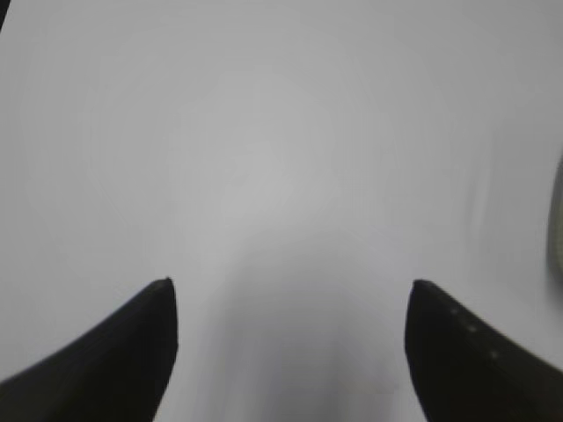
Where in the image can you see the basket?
[558, 220]

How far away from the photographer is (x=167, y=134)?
0.970ft

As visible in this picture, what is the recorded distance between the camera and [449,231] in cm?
29.6

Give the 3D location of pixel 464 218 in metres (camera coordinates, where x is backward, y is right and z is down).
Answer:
(-0.297, 0.125, 0.015)

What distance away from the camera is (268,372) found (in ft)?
0.914

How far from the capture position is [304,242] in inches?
11.44

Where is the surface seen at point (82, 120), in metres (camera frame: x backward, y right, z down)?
(-0.296, -0.135, -0.052)

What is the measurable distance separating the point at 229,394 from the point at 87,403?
226 millimetres

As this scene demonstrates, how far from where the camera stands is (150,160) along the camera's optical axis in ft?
0.959

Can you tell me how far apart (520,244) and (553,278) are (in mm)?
30

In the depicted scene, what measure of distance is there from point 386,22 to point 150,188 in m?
0.203

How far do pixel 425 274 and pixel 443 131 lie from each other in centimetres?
10.0

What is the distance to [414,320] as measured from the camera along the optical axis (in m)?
0.110

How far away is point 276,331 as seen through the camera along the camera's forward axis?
282 mm

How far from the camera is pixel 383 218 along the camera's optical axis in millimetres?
297
